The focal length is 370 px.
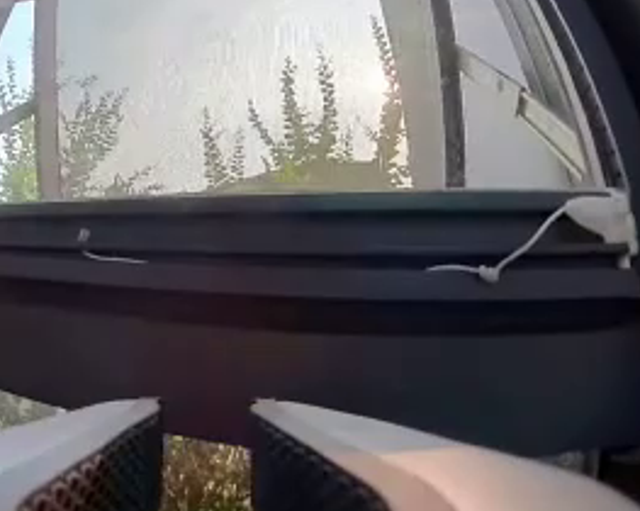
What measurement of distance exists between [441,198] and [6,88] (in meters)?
0.67

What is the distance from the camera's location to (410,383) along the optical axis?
0.605ft

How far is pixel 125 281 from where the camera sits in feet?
0.60

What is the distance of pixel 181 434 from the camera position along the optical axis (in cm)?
18.1

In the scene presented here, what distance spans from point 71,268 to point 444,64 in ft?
1.66

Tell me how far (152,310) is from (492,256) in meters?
0.18

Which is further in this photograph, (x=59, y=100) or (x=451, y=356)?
(x=59, y=100)

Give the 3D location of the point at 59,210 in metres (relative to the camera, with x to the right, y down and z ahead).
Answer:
(-0.163, -0.027, 0.195)

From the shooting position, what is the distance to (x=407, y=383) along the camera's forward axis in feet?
0.60

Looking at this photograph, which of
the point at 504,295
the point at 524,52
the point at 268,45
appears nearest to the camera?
the point at 504,295

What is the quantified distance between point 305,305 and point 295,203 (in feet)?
0.17

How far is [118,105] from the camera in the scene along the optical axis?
0.53m

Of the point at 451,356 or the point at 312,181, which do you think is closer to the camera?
the point at 451,356

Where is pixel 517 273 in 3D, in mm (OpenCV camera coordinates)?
(97, 10, 185)

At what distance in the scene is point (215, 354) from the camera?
186 millimetres

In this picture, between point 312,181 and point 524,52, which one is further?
point 312,181

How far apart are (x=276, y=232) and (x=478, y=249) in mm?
100

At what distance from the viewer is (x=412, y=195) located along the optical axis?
189mm

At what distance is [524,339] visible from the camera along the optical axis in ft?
0.61

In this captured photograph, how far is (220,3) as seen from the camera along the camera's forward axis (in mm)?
505

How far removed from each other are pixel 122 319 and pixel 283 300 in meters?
0.09

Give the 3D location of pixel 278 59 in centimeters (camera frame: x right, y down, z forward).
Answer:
(-5.1, -30.0, 52.8)

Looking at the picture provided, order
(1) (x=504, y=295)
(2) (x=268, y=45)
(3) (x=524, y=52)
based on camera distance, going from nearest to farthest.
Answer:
(1) (x=504, y=295) → (3) (x=524, y=52) → (2) (x=268, y=45)
